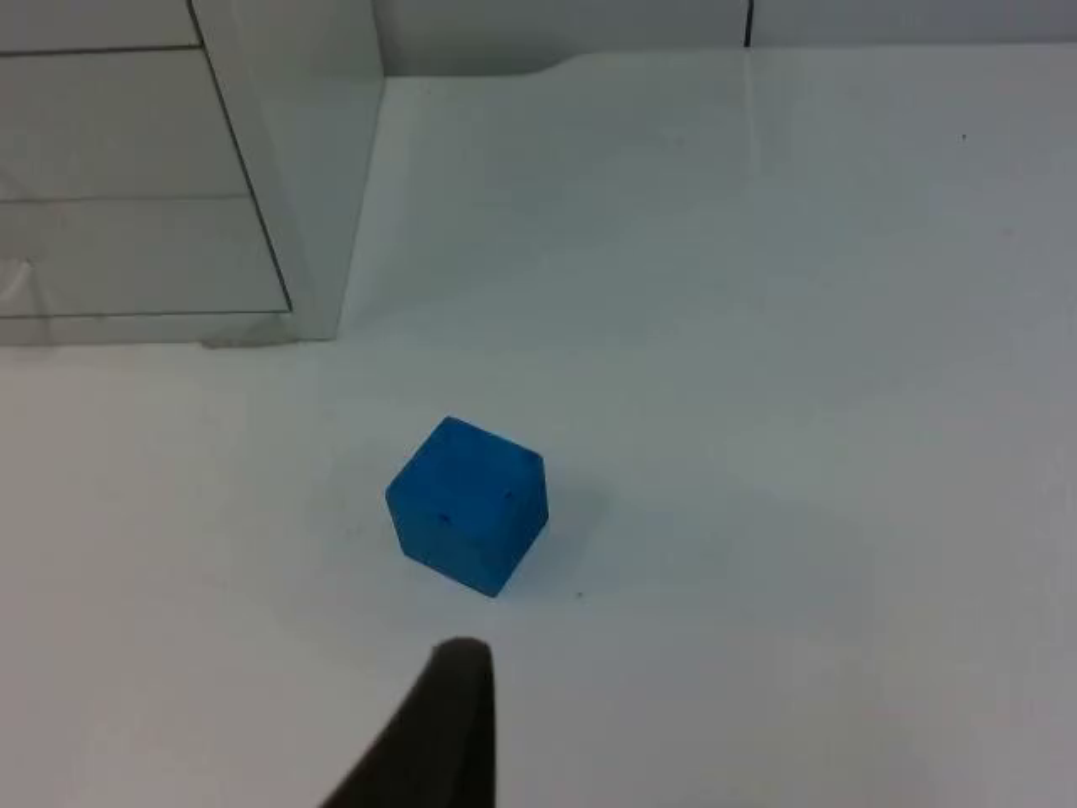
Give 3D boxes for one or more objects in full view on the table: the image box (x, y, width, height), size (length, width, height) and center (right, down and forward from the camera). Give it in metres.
- blue cube: [385, 417, 164, 181]; [0.052, 0.050, 0.050]; [-0.028, 0.049, 0.444] m

